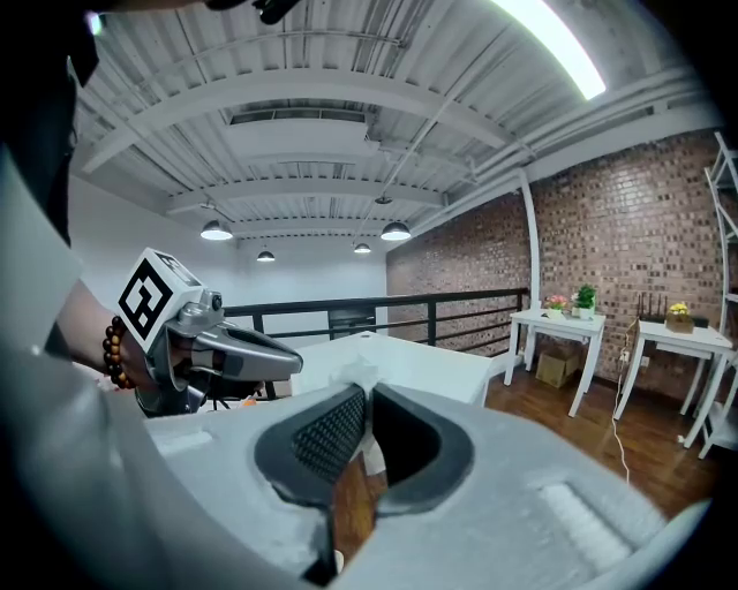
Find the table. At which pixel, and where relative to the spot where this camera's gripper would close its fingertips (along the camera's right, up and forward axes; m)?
(404, 355), offset (0.169, -0.220, 0.668)

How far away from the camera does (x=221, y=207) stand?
306.2 centimetres

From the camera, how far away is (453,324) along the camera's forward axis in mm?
3350

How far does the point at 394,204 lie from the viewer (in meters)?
3.930

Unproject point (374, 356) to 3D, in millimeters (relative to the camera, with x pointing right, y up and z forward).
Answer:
(23, -278, 780)

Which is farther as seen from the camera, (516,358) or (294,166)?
(294,166)

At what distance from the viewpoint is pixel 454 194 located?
10.032 feet

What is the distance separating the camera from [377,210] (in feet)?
13.921

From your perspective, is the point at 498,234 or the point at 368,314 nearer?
the point at 498,234

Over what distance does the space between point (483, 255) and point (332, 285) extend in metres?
4.467

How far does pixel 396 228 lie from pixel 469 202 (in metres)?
1.504

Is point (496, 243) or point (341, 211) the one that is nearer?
point (496, 243)

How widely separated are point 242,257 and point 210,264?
128.8 centimetres

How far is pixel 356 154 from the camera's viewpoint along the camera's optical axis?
5.835ft

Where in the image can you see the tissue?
(359,378)

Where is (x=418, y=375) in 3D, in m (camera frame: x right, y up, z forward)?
(0.176, -0.284, 0.585)

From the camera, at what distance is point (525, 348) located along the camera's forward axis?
1753mm

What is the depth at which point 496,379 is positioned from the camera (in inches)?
63.98

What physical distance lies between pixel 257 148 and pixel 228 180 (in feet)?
5.074
